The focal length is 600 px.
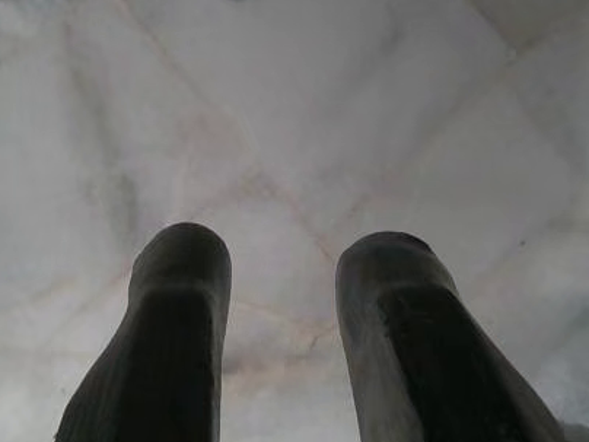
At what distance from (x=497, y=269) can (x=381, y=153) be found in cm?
17.0

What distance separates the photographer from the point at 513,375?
0.234ft

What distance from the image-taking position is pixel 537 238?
2.069ft

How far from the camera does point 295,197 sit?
25.53 inches

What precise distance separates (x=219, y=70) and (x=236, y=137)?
7.9cm

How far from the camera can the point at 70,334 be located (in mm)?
661

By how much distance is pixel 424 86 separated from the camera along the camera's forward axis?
0.647 meters

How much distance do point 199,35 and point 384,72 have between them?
0.210m

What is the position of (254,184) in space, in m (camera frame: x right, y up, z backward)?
(-0.047, 0.040, -0.652)

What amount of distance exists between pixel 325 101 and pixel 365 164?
0.081 meters

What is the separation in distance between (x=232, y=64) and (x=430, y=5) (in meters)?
0.223

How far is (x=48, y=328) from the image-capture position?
66.3 centimetres

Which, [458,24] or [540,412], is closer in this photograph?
[540,412]

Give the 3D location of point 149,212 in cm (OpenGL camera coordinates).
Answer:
(-16.7, 1.0, -65.9)

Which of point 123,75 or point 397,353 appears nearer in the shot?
point 397,353

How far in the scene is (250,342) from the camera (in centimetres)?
64.4

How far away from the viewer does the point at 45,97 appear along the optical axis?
2.214 ft

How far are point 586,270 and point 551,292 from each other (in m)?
0.041

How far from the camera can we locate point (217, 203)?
654mm

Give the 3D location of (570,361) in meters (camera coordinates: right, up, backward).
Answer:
(0.278, -0.142, -0.623)
